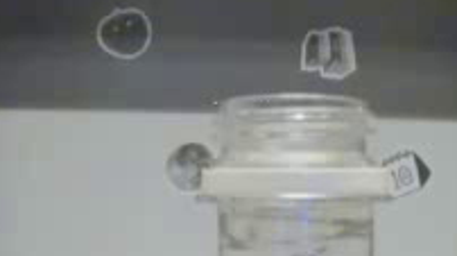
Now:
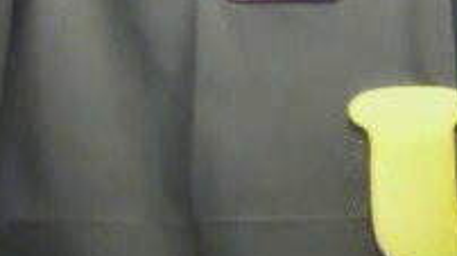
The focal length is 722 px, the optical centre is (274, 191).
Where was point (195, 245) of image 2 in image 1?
out of view
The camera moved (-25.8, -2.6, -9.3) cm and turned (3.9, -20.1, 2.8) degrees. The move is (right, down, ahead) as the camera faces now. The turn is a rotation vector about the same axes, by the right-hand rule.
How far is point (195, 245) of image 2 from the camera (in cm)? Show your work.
In image 1: out of view, so can't triangulate
Estimated depth ≈ 100.5 cm
